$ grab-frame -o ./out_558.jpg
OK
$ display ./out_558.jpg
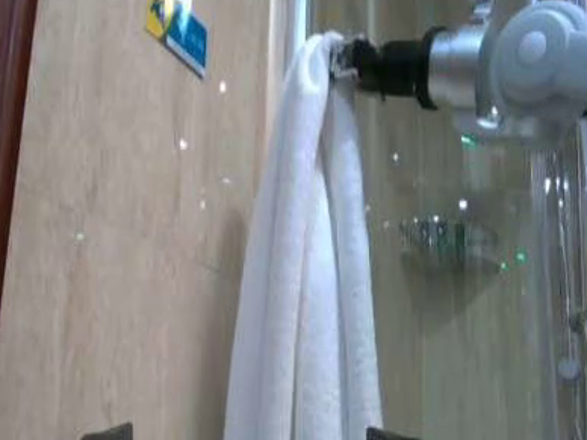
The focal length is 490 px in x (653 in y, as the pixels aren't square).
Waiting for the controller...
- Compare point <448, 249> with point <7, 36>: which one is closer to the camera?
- Should be point <7, 36>.
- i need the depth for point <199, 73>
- Depth: 28.6 inches.
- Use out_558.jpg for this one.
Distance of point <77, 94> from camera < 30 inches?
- Yep
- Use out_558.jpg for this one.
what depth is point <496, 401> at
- Looks like 56.5 inches.
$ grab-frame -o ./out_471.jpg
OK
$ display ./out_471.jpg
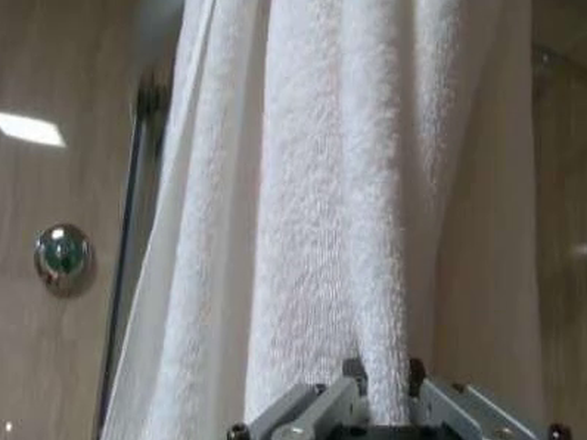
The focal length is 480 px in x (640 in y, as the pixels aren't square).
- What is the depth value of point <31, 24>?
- About 39.3 inches.
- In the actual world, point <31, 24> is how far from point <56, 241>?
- My estimate is 12.9 inches.
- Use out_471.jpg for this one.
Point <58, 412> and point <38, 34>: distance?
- The distance is about 21.0 inches.
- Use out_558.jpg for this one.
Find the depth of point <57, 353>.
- It's roughly 18.7 inches from the lens.
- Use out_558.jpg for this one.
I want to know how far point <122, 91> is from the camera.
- Point <122, 91> sits about 23.3 inches away.
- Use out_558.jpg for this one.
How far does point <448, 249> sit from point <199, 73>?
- ~41.2 inches
